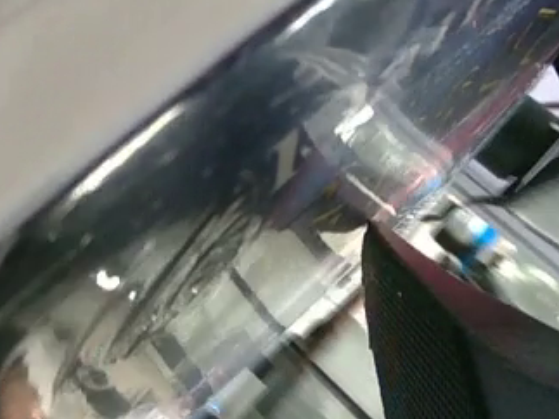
What distance is the surface at (386,386) from the camera at in inches? Format: JSON

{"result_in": 5.1}

distance from the surface at (386,386) to the surface at (388,307) in inches? Format: JSON

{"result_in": 0.6}

For this image, determine the depth of the surface at (525,414). Answer in inches. Format: JSON

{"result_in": 2.8}

How far apart are the surface at (386,324) and the surface at (523,374) in real space, point to point in inches? Format: JSON

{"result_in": 2.1}

I'm wondering how far the surface at (224,409) is from the surface at (525,414). Answer in inches. Format: JSON

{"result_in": 33.9}

What's the distance from my viewpoint to the surface at (523,374) in inches? Format: JSON

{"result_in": 2.9}

distance from camera to the surface at (224,409) in inches? Format: JSON

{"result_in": 35.1}

Which of the surface at (386,324) and the surface at (296,416) is the camera farther from? Format: JSON

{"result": "surface at (296,416)"}

